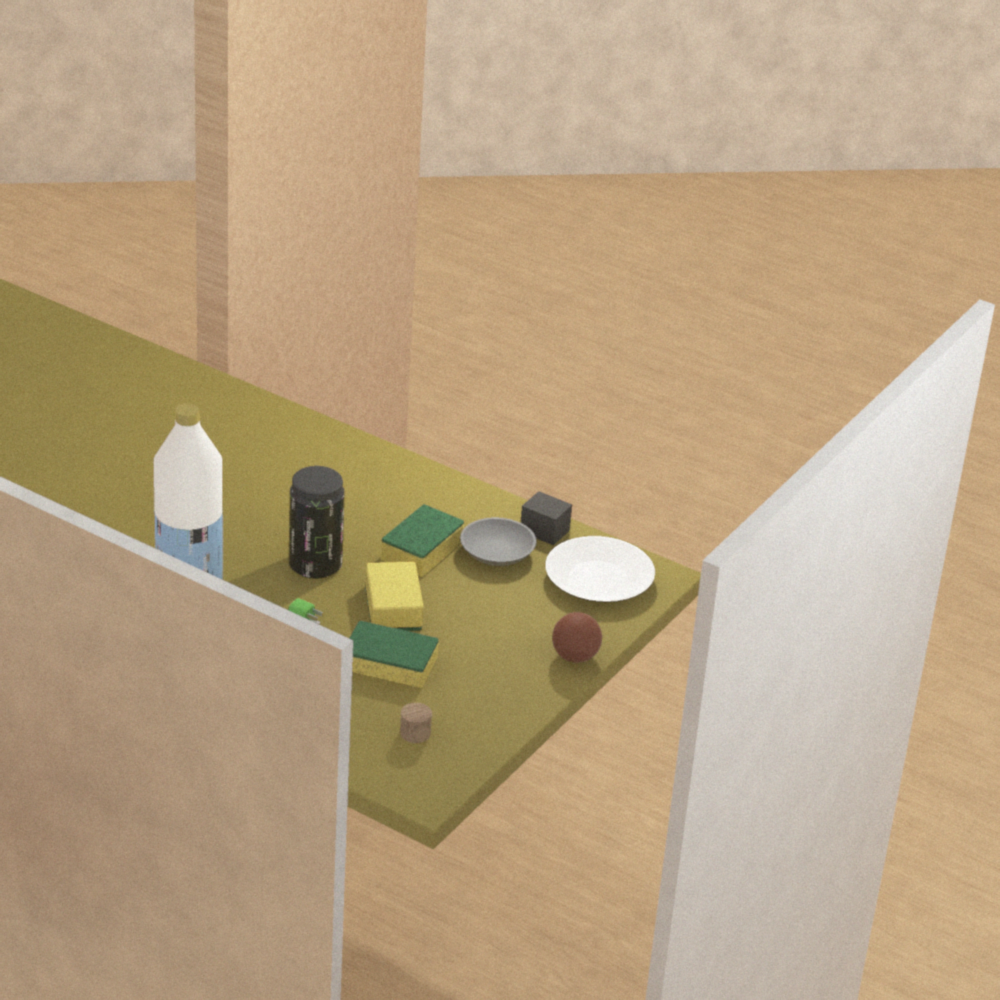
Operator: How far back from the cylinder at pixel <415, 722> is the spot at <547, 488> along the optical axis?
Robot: approx. 1.89 m
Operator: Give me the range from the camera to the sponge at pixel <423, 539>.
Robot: approx. 3.49 m
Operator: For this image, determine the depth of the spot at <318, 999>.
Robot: approx. 2.96 m
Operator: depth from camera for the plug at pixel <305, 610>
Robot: approx. 3.36 m
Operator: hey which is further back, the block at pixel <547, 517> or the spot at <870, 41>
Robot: the spot at <870, 41>
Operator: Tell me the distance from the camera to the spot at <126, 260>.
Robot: approx. 5.72 m
